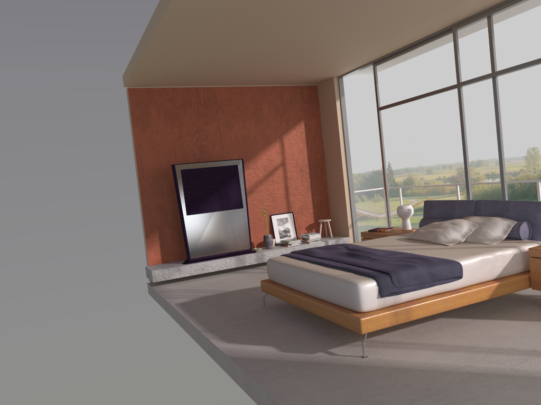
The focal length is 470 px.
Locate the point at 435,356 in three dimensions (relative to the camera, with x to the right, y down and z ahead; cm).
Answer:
(123, 115, 350)

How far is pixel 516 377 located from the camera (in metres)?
3.03

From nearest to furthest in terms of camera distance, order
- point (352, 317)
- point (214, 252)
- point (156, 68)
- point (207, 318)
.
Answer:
point (352, 317)
point (207, 318)
point (156, 68)
point (214, 252)

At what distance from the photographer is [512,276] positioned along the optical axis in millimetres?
4360

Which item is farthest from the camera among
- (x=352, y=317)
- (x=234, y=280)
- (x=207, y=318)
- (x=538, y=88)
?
(x=538, y=88)

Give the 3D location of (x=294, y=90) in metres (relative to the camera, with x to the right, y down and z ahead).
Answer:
(0.44, -2.07, 8.68)

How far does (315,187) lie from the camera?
8854 mm

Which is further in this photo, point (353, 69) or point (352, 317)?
point (353, 69)

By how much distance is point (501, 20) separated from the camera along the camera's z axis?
6.00 metres

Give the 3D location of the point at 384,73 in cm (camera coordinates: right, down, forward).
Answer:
(593, -673, 2430)

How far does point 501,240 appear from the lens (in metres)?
4.70

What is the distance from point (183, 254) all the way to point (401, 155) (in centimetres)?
1881

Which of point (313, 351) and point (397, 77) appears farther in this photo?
point (397, 77)

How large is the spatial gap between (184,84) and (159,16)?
2994mm

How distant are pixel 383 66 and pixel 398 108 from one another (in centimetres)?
1716

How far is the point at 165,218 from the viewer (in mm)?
7695

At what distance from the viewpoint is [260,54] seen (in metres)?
6.35

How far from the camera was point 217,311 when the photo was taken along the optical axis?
5.38m

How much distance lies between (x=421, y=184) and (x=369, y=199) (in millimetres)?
2752

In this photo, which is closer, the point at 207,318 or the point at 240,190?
the point at 207,318

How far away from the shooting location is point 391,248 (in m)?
5.08

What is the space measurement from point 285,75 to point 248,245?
9.52 ft

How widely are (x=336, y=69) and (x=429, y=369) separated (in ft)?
18.5
